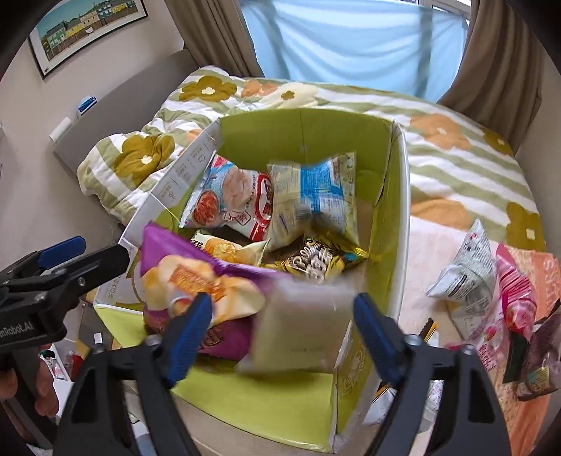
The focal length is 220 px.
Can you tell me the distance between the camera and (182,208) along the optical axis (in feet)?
0.852

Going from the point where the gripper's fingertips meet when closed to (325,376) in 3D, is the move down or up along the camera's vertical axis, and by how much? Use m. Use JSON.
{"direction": "down", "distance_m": 0.100}

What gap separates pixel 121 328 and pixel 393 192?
291 mm

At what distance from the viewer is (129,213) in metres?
0.664

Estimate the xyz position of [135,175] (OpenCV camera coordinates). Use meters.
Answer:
(-0.574, -0.255, 0.678)

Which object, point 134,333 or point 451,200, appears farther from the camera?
point 451,200

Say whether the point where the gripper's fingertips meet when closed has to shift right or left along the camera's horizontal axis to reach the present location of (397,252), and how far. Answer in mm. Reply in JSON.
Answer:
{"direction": "right", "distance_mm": 77}

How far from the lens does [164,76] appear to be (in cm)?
87.7

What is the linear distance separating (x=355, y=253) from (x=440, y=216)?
0.418 meters

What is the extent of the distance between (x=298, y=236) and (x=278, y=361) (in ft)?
0.446

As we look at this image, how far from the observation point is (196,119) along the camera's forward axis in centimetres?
79.9

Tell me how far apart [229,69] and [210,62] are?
15.5 cm

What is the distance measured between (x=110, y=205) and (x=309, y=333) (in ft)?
3.041

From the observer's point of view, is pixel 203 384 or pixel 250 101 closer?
pixel 203 384

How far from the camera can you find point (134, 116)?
0.801 meters

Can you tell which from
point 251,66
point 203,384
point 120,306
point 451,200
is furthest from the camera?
point 251,66

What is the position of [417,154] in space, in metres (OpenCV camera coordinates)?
(0.457, -0.290, 0.579)

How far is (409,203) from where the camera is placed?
0.142 m

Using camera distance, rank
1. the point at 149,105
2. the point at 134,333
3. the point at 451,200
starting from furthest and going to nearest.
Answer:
the point at 149,105 > the point at 451,200 > the point at 134,333

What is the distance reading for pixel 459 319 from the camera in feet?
0.611

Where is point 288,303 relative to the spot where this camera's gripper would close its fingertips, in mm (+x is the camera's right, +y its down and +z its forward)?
(4, 7, 15)

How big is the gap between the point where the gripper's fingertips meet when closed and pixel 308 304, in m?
0.025

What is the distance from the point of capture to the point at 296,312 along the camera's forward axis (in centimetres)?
14.5

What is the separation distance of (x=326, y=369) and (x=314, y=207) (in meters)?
0.165

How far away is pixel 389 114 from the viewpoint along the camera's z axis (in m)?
0.709

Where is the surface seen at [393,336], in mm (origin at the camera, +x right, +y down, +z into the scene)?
(47, 41, 76)

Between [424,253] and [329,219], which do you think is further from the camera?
[424,253]
